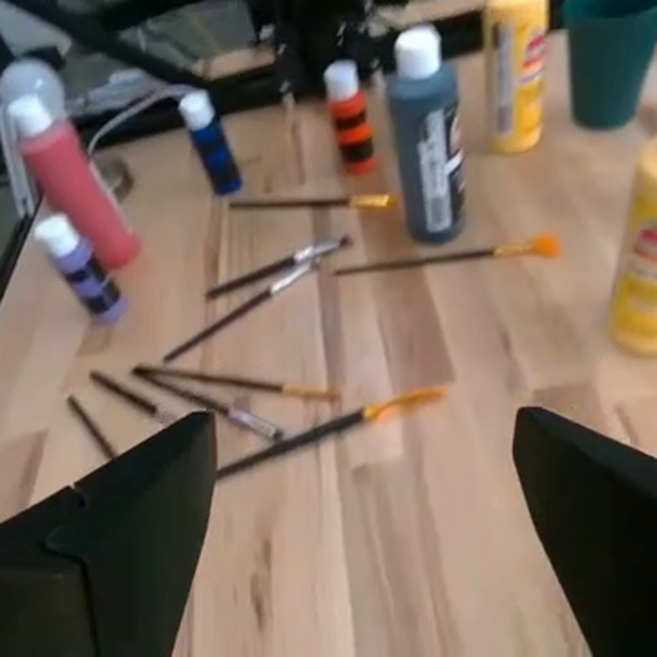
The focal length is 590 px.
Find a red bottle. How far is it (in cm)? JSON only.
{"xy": [79, 194], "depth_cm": 51.3}
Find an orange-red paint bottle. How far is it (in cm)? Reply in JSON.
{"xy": [342, 83], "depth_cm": 52.3}
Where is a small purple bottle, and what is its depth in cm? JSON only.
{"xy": [72, 252], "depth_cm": 47.0}
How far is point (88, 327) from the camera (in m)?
0.525
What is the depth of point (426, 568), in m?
0.327
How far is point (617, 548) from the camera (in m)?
0.076
